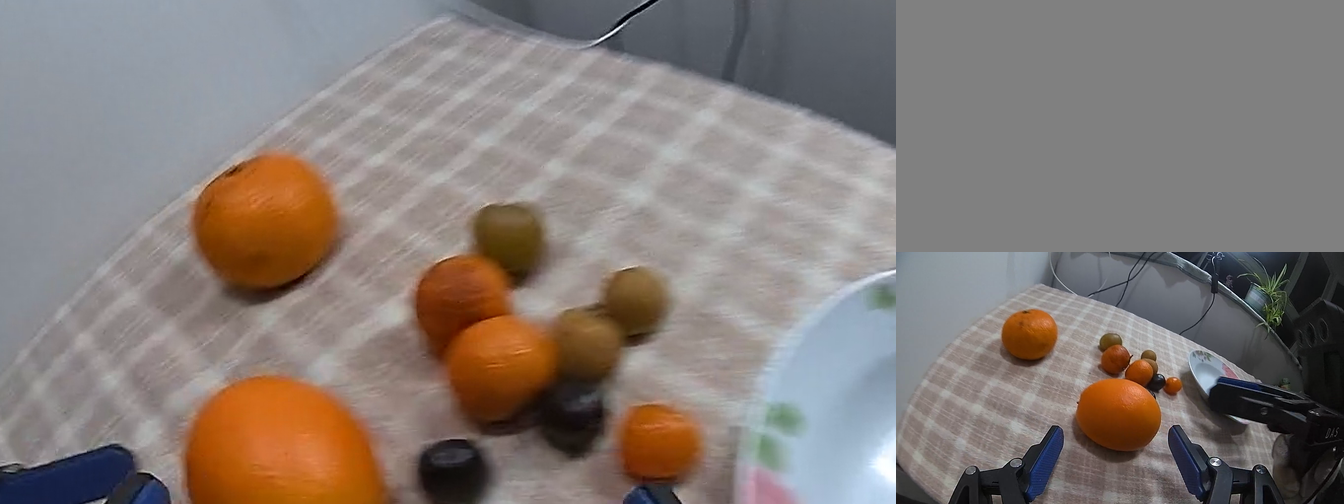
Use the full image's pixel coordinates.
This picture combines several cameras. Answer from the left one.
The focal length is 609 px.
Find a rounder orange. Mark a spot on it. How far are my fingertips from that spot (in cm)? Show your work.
Where the fingertips would meet: at (395, 486), depth ≈ 12.9 cm
Rounder orange: at (265, 221), depth ≈ 27.2 cm
Ahead = object depth - fingertip depth = 27.2 - 12.9 = 14.3 cm
Right of the fingertips ≈ -5.8 cm
Down from the fingertips ≈ -8.1 cm
Distance = √(ahead² + right² + down²) = √(14.3² + (-5.8)² + (-8.1)²) = 17.4 cm
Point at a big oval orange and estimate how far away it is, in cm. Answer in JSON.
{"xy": [288, 479], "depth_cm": 16.6}
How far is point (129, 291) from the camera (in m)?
0.34
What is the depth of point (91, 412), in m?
0.29
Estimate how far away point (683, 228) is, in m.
0.25
